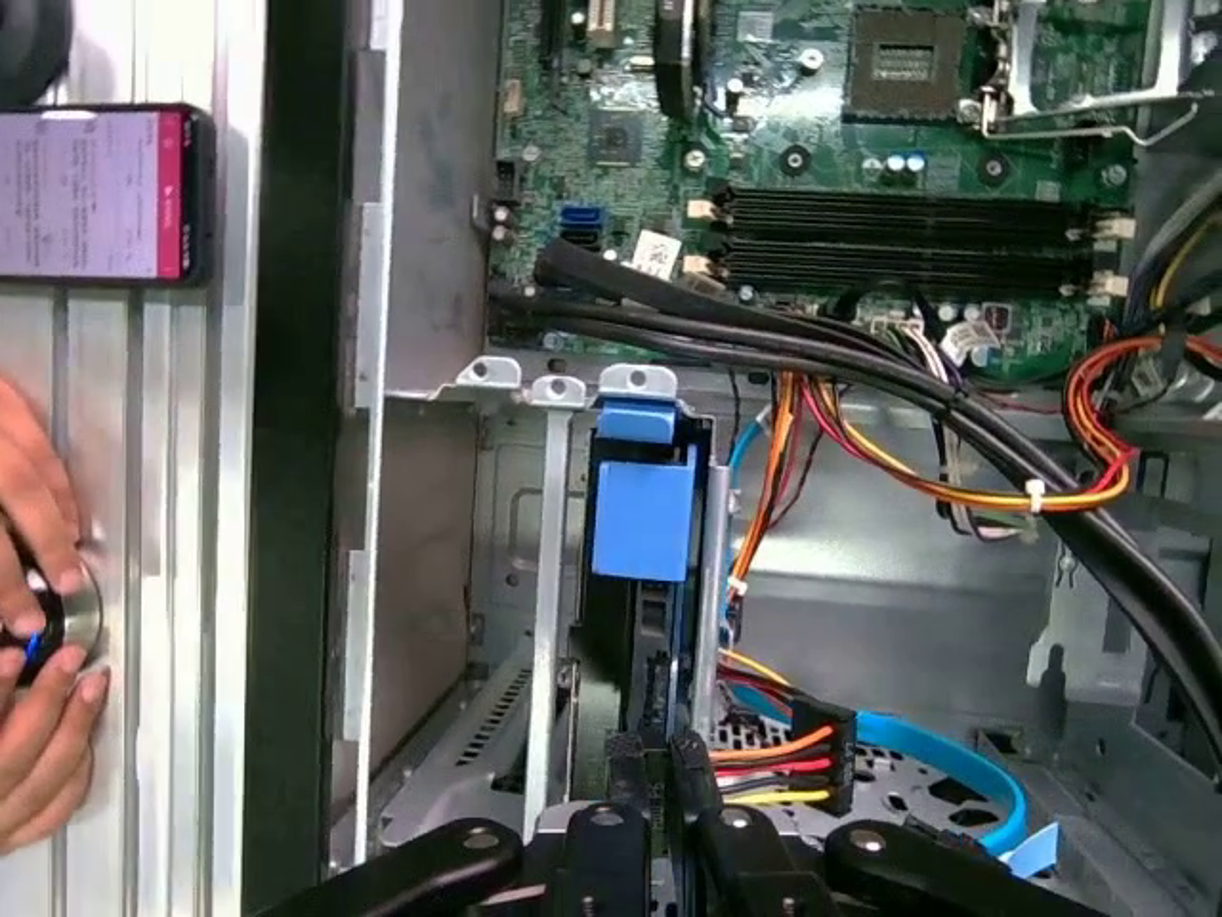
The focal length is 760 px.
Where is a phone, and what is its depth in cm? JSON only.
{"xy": [107, 195], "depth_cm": 33.6}
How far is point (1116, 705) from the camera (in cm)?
26.1
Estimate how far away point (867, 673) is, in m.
0.325
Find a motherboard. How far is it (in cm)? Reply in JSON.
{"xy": [778, 153], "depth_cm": 29.6}
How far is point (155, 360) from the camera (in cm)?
35.4
